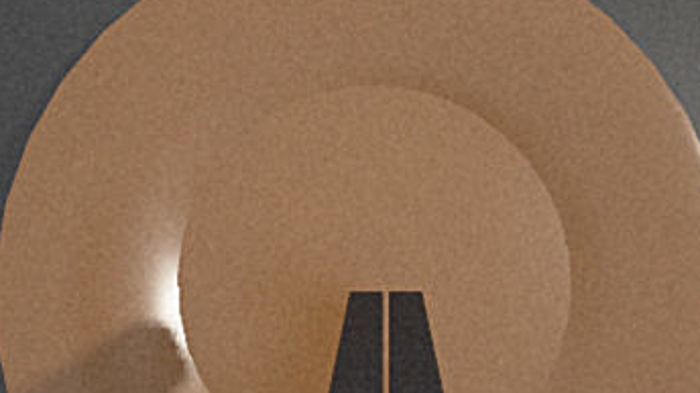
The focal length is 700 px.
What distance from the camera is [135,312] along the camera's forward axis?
166mm

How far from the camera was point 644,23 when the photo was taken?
19.4 cm

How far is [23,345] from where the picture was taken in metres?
0.158

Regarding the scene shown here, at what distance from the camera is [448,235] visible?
0.179 metres

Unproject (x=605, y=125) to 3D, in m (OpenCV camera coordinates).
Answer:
(0.066, -0.018, 0.178)

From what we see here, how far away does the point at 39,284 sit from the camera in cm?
16.1

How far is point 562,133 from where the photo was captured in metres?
0.180

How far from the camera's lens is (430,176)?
0.591 ft

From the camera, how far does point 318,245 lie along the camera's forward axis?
0.577 feet
